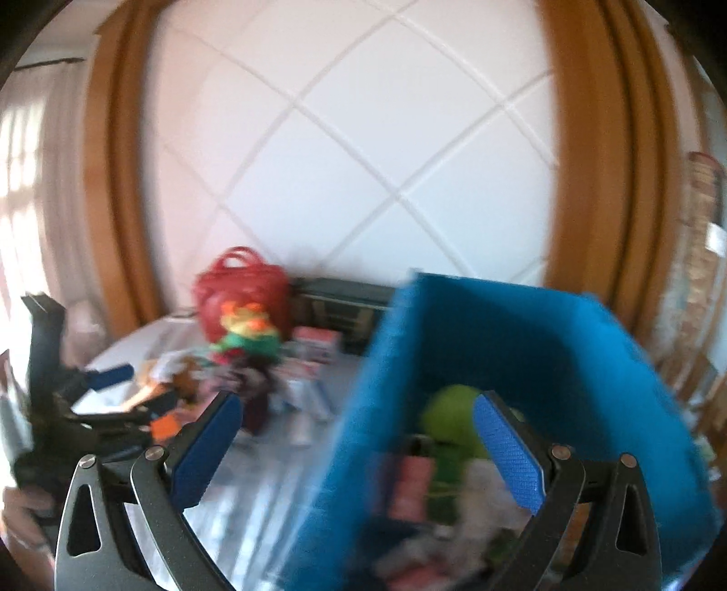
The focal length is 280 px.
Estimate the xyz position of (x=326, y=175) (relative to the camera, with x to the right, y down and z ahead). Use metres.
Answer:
(-0.092, -0.383, 0.735)

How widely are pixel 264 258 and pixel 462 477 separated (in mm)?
833

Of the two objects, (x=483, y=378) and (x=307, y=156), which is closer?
(x=483, y=378)

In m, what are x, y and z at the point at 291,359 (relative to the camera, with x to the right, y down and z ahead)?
(-0.172, 0.125, 0.691)

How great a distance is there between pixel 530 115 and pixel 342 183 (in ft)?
1.922

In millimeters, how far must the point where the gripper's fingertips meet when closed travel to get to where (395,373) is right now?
189

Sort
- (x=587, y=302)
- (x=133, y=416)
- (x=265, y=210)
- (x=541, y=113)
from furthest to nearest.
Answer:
(x=265, y=210)
(x=541, y=113)
(x=587, y=302)
(x=133, y=416)

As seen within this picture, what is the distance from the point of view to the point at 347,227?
791 mm

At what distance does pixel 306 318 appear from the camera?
800 mm

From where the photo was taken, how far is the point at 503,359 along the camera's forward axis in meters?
0.560

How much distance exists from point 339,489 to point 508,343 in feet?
1.669

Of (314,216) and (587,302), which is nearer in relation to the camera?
(587,302)

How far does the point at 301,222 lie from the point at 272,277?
200 millimetres

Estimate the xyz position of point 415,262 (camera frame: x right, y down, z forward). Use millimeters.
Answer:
(164, -138, 793)

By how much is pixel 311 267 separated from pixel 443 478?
0.702m

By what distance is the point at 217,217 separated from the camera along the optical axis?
0.854 metres

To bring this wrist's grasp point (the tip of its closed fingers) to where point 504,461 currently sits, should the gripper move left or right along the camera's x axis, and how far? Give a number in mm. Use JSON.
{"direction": "right", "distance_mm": 50}

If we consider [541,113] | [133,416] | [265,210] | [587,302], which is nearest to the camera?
[133,416]

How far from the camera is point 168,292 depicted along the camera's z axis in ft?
3.458

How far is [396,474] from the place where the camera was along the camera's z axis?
0.370 m

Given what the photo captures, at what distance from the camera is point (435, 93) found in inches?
22.28

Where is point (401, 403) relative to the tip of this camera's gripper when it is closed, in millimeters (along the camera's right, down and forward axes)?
(59, 93, 245)

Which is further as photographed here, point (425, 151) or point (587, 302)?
point (425, 151)

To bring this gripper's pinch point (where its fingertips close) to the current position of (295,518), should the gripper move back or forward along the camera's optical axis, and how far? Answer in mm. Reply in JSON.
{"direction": "forward", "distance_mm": 227}

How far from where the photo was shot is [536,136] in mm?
545

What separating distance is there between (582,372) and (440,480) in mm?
336

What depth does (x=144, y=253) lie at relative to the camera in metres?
0.908
